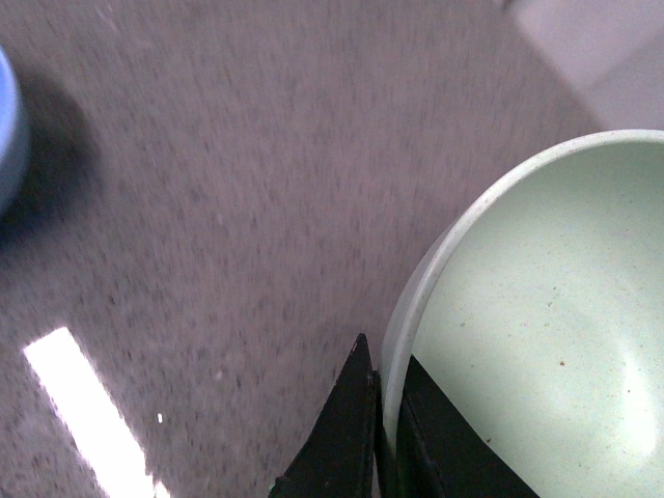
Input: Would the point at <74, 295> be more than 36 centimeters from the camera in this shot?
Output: no
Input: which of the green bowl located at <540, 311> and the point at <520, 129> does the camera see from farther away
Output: the point at <520, 129>
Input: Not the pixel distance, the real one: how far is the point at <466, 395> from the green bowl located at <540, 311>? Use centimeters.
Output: around 3.8 centimeters
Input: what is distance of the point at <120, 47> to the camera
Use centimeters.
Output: around 25.8 centimeters
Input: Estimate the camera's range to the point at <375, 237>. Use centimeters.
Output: around 25.3 centimeters
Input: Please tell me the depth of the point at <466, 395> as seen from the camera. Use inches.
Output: around 5.0 inches
